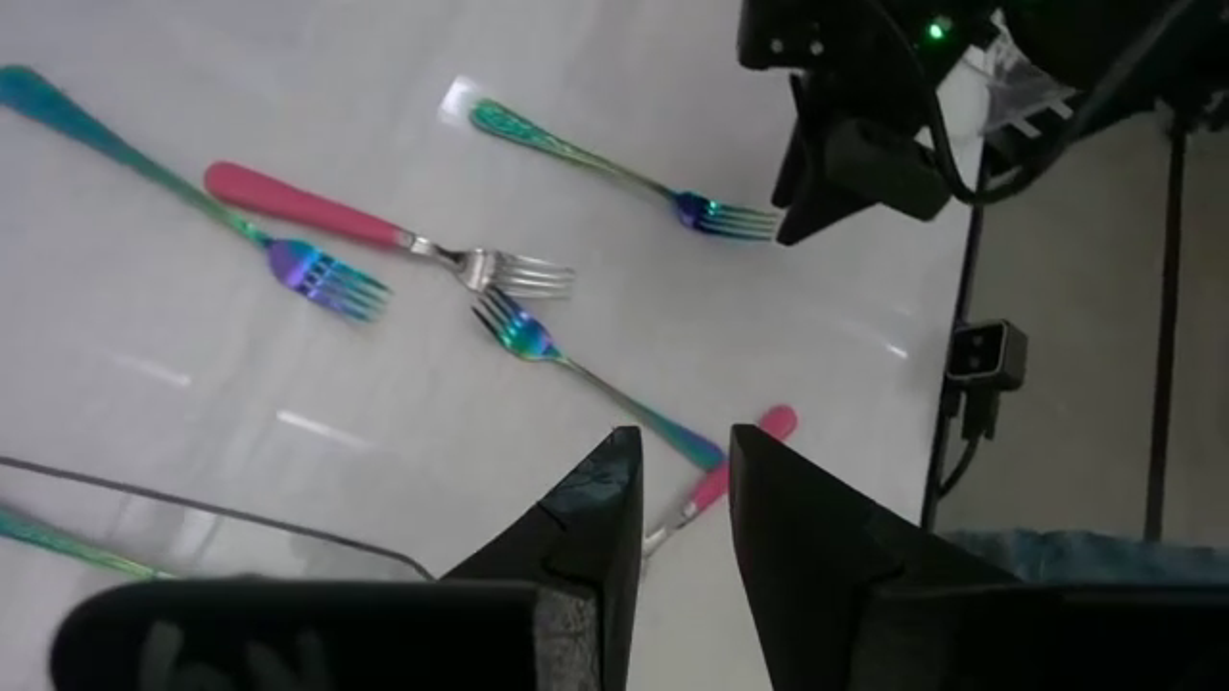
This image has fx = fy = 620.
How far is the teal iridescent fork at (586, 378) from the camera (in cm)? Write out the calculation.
Actual span: about 17.3 cm
Opposite edges: (479, 302), (713, 469)
Apparent span = sqrt((713 - 479)^2 + (469 - 302)^2) = 287 px
Depth = focal length * actual span / apparent span = 620 * 17.3 / 287 = 37.4 cm
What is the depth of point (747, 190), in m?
0.44
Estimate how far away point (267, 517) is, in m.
0.30
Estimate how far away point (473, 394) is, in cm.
34.3
